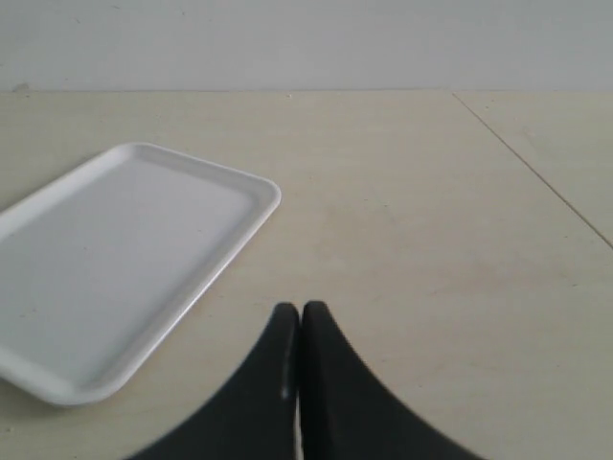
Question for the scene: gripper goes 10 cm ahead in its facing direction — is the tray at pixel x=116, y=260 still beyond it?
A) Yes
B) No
A
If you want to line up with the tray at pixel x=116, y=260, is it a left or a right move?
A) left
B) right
A
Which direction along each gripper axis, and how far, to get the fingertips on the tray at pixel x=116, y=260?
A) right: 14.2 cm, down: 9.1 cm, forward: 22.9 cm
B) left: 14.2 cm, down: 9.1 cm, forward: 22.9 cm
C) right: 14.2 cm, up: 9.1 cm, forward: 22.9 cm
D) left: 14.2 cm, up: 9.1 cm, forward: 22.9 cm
B
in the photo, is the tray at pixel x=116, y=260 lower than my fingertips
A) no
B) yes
A
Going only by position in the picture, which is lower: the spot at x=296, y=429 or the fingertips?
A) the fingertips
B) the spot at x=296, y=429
B
